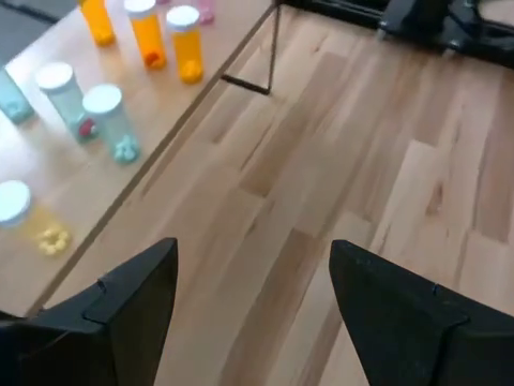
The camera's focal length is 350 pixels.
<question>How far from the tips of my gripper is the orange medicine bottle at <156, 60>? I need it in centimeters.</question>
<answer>Looks like 27.4 centimetres.</answer>
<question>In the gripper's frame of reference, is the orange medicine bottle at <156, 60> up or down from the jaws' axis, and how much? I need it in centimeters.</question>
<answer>Go 6.4 centimetres up.</answer>
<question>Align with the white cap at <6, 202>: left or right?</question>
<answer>Hmm, left.</answer>
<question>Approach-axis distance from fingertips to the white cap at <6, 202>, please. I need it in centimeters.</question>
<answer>Roughly 8.3 centimetres ahead of the tips.</answer>
